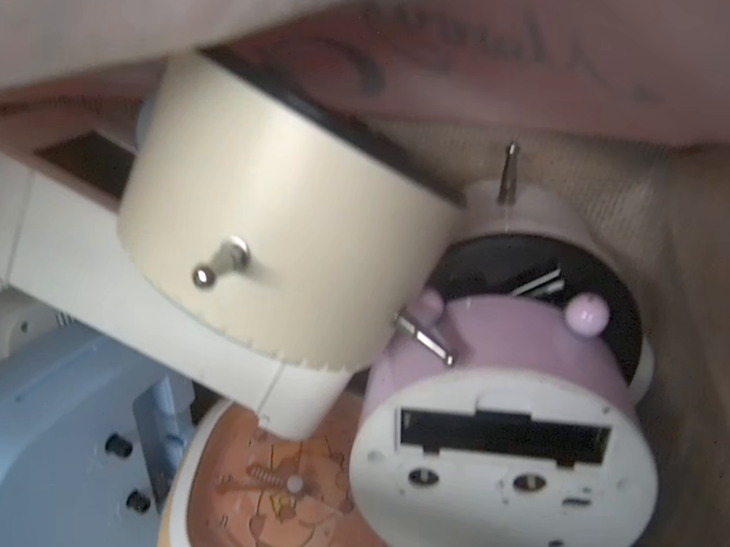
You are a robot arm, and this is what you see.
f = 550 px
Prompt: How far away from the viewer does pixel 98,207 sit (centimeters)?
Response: approximately 14.0 centimeters

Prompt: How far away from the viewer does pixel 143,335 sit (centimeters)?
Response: approximately 14.9 centimeters

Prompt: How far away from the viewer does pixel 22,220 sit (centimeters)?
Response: approximately 14.5 centimeters

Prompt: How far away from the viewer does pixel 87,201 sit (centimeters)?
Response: approximately 14.0 centimeters

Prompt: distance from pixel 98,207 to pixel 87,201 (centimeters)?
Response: approximately 0.3 centimeters

